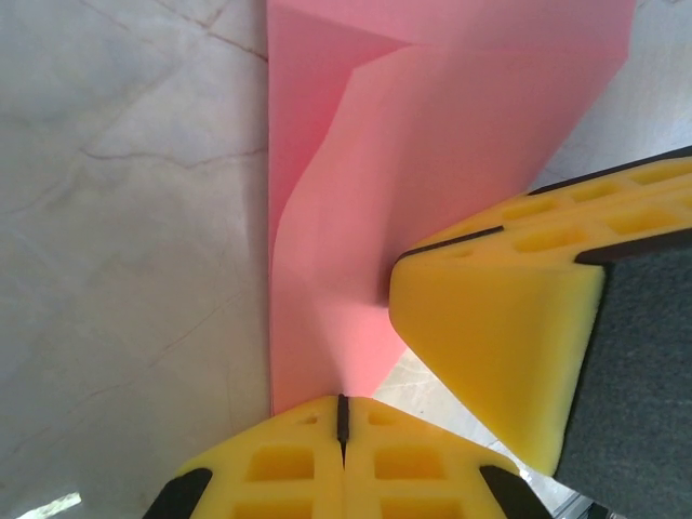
Could you work out the distance between the surface at (306,494) and the surface at (374,477) (millimeters)? Format: JSON
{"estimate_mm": 10}

Depth estimate for the surface at (374,477), please. In millimeters, please. Format: JSON
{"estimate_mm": 61}

please estimate depth for the surface at (323,116)
In millimeters, please. Format: JSON
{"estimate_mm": 67}

Could you tell me how far apart the surface at (269,403) and the surface at (484,255) really are (millimeters)? Format: JSON
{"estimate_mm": 49}

Compare the depth of the surface at (604,137) and the surface at (484,255); which is closer to the camera? Format: JSON
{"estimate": "surface at (484,255)"}

Work out how far the surface at (323,116) is from the surface at (393,301). In millimeters, please. Format: JSON
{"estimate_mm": 38}

What depth would a depth sensor at the camera report for the surface at (269,403) (millimeters)? Format: JSON
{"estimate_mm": 82}

Could you estimate how far the surface at (393,301) is from the camera (millimeters)? Format: JSON
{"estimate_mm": 85}

